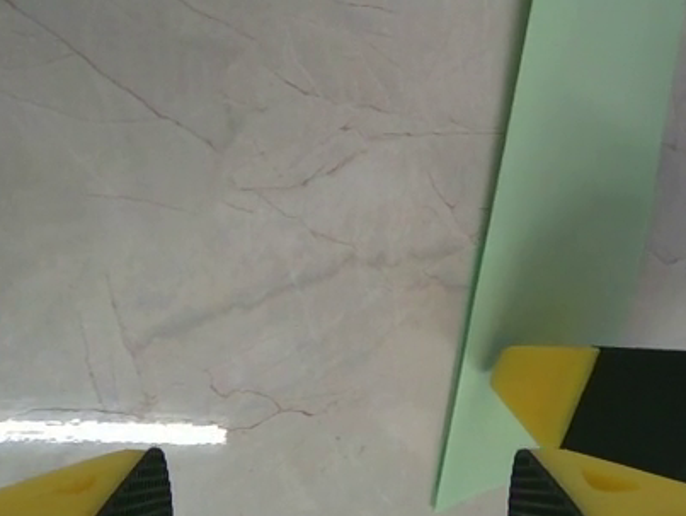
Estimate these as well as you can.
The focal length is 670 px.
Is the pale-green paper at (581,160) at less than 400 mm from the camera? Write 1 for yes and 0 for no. 1
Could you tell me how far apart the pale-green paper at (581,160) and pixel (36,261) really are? around 188 mm
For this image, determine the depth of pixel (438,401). around 228 mm
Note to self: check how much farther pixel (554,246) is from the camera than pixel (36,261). around 107 mm
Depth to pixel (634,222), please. around 276 mm
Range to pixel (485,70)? around 203 mm
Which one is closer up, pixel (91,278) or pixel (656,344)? pixel (91,278)
